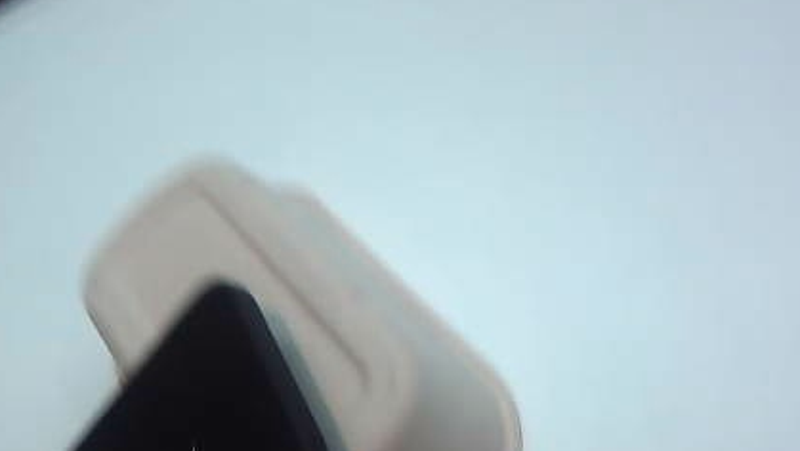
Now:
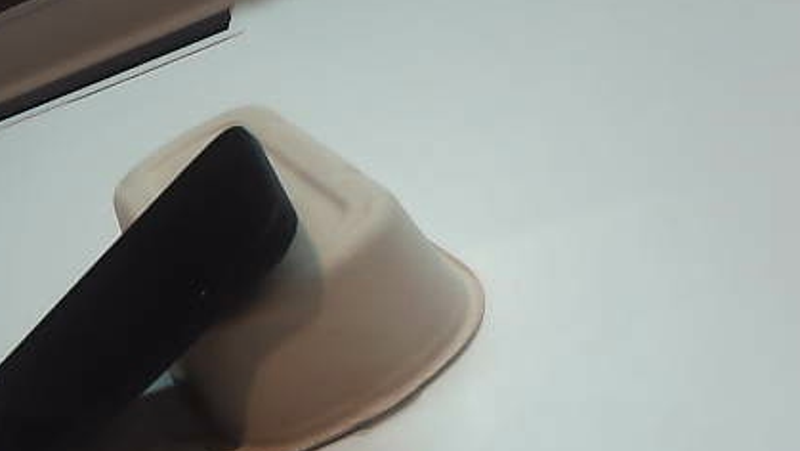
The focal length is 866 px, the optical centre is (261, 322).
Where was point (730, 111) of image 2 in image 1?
[771, 139]
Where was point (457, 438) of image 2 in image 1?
out of view
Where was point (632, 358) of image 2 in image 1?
out of view
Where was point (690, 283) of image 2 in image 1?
[750, 416]
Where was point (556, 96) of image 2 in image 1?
[559, 92]
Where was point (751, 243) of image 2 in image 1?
out of view
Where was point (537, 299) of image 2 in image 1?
[580, 423]
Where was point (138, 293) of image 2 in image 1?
out of view
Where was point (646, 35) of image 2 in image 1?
out of view
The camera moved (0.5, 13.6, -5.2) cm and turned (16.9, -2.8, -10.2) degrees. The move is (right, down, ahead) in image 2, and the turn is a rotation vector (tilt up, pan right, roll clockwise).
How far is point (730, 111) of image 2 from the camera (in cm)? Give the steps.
In image 1: (771, 139)
Lens distortion: small
Without the rotation = (771, 139) rotated by (-16.9, 2.8, 10.2) degrees = (830, 494)
Shift in y = 494 − 111 = 383 px
Pixels from centre = 494 − 322 = 172 px
Depth = (focal length × move down − pixels from centre × move ahead) / shift = (866 × 13.6 − 172 × (-5.2)) / 383 = (11777.6 − (-894.4)) / 383 = 12672 / 383 = 33.1 cm
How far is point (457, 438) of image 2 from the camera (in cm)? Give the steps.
In image 1: out of view, so can't triangulate
Depth ≈ 26.6 cm
